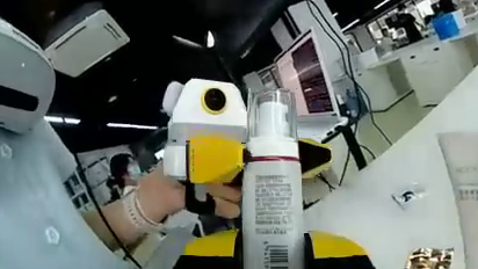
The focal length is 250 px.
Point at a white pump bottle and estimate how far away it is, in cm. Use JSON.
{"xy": [274, 218], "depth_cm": 10.2}
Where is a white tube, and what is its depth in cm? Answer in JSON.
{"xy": [476, 209], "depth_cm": 12.0}
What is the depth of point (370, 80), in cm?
343.9
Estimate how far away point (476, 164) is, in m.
0.12
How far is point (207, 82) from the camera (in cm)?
22.6
